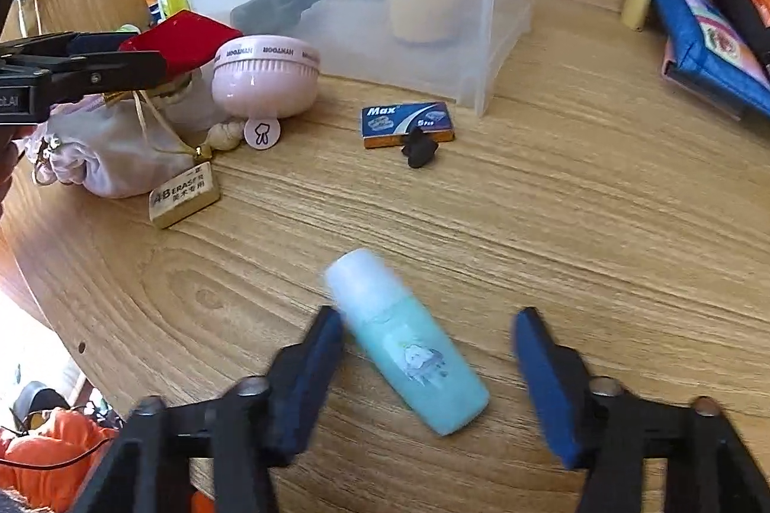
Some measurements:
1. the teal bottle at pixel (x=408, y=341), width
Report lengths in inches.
Approximately 1.0 in
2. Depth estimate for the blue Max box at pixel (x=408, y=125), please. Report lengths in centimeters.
Approximately 18.4 cm
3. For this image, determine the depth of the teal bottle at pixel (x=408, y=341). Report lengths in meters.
Approximately 0.108 m
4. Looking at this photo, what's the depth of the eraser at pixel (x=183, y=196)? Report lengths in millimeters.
Approximately 153 mm
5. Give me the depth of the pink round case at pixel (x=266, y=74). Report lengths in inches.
Approximately 6.0 in
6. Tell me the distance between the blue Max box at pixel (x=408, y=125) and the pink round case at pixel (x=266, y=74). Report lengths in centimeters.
Approximately 7.7 cm
